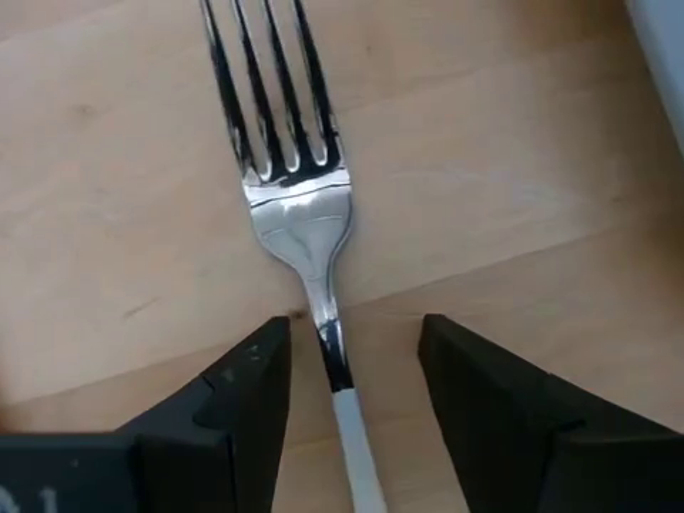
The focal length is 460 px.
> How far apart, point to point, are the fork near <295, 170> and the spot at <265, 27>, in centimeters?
3.7 cm.
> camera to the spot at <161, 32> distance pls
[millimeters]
112 mm.
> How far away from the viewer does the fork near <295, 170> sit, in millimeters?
109 mm.
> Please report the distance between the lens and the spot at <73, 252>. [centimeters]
10.8 cm.
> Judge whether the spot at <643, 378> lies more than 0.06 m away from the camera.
Yes.
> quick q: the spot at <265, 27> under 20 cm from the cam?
Yes.
